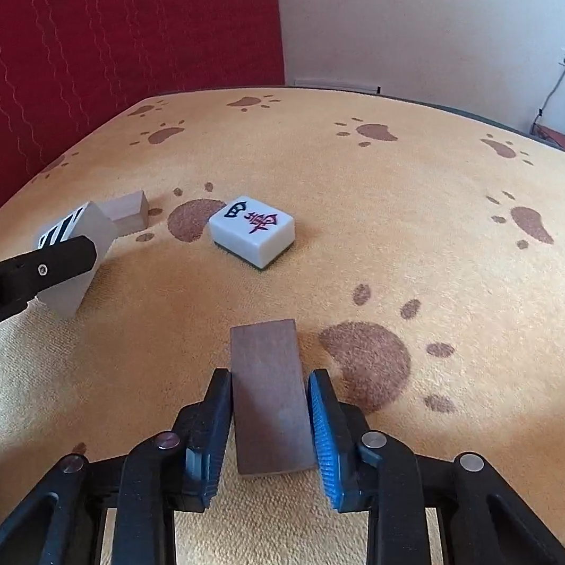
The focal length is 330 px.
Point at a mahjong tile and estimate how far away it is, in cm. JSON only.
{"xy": [252, 230], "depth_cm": 16.2}
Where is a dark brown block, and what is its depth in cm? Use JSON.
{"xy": [268, 391], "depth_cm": 11.1}
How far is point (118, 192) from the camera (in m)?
0.240
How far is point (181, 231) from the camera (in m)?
0.196
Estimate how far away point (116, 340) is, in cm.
14.8
